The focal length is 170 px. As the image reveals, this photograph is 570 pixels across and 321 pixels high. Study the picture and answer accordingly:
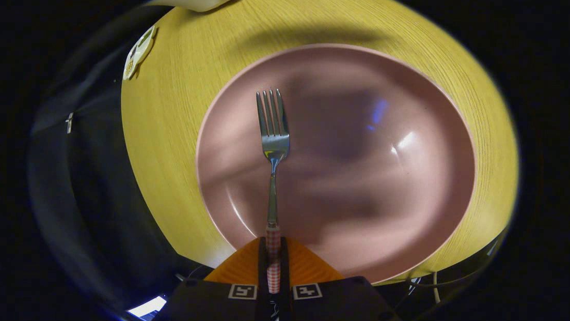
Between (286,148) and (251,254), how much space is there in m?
0.093

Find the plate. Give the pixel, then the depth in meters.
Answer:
(379, 198), 0.106 meters

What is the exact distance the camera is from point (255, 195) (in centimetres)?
14.4

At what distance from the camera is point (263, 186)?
141 millimetres

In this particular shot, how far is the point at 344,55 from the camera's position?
0.271 ft

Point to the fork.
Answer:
[273, 136]

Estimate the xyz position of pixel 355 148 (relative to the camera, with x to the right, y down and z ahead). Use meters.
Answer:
(0.049, -0.011, 0.110)

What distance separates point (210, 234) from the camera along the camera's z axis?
0.697ft

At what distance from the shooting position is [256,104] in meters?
0.125

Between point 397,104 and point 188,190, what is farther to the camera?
point 188,190

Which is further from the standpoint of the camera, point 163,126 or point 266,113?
point 163,126

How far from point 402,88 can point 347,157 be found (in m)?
0.070

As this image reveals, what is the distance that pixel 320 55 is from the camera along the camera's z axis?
87mm

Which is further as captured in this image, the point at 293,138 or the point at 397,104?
the point at 293,138

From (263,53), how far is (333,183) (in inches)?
5.45

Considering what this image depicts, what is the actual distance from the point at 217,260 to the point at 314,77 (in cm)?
31.6

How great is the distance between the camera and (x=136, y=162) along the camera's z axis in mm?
273

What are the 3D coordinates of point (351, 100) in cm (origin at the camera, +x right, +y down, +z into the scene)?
(4.4, -4.7, 10.0)

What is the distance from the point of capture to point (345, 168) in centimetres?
11.6

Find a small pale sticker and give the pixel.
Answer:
(139,54)
